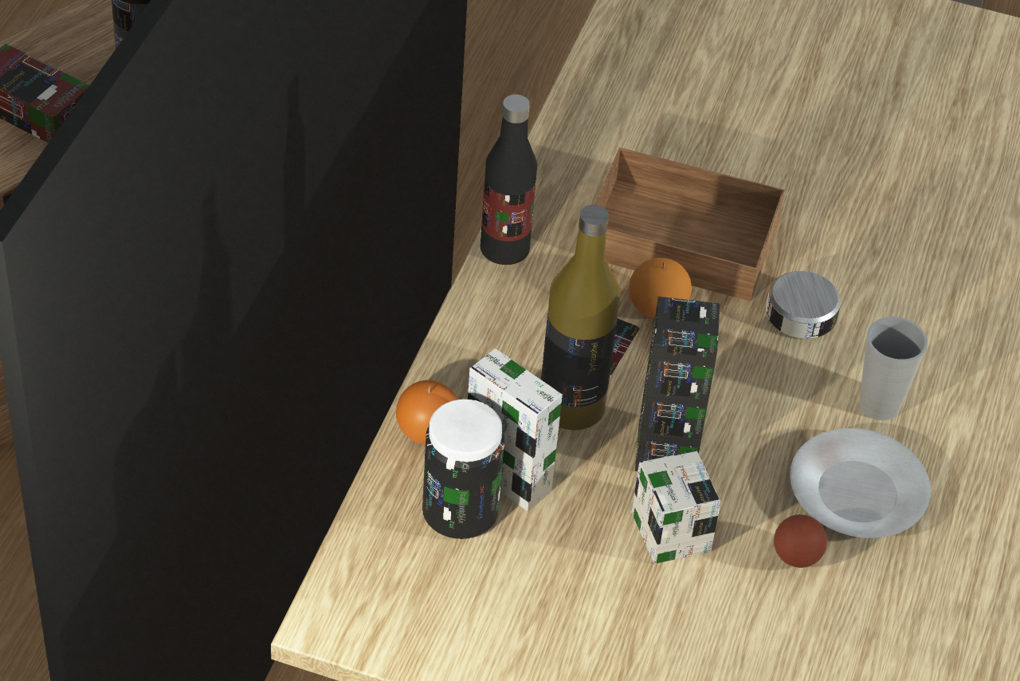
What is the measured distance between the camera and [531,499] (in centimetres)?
252.3

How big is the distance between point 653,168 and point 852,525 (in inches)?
22.10

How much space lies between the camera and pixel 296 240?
2.957 metres

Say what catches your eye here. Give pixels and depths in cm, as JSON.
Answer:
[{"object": "can", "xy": [802, 305], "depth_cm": 271.9}, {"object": "ball", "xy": [800, 541], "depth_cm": 246.2}]

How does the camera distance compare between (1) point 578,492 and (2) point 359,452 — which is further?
(2) point 359,452

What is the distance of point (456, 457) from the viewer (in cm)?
240.1

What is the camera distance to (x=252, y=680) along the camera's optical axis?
3.367 meters

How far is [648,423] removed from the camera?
8.259 feet

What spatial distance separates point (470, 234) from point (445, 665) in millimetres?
1784

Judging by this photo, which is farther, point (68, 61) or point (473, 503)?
point (68, 61)

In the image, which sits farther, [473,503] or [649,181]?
[649,181]

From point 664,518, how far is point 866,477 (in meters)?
0.281

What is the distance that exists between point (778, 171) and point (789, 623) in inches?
27.49

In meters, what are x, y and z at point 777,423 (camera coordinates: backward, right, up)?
(-2.639, 0.303, -0.094)

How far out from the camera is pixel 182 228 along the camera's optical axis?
2519 mm

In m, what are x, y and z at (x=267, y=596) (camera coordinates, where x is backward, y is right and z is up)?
(-3.316, -0.346, -0.365)

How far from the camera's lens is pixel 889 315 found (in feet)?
9.071

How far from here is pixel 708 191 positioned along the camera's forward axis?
9.384 feet
